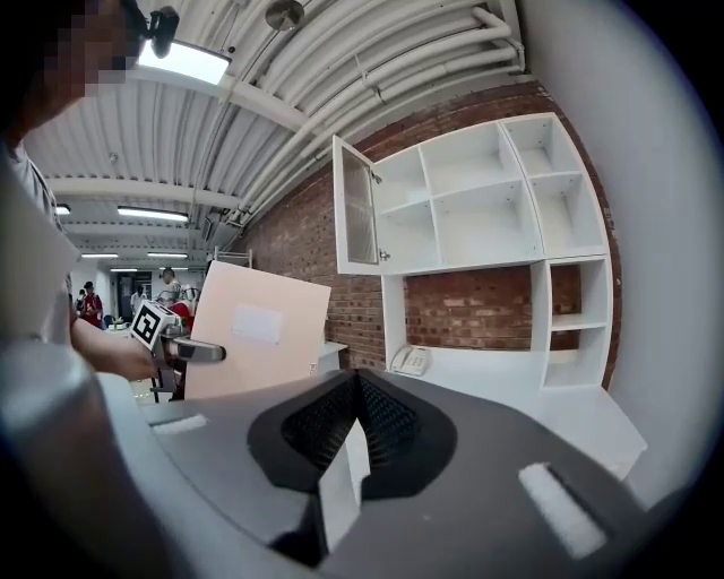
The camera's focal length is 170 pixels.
**Say the depth of the spot at (326, 353). Measure in centimetres. Round it.**
124 cm

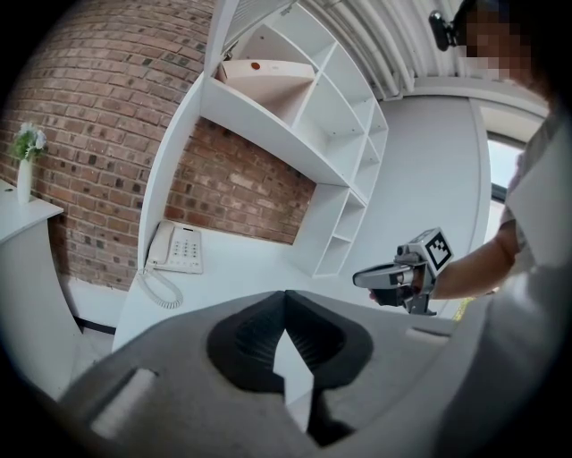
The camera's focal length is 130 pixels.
**Say the depth of the spot at (259, 233). Measure in centimetres. Round it.**
78 cm

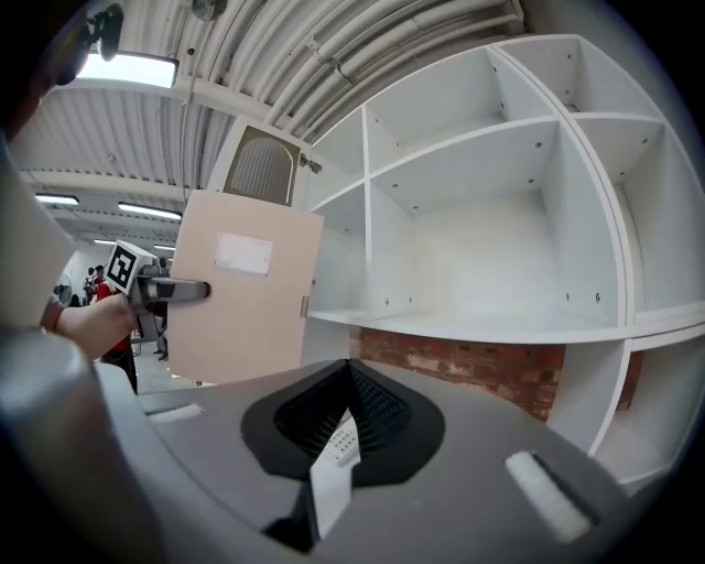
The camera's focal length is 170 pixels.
**Say the depth of the spot at (257, 185). Measure in centimetres. Round it.**
42 cm

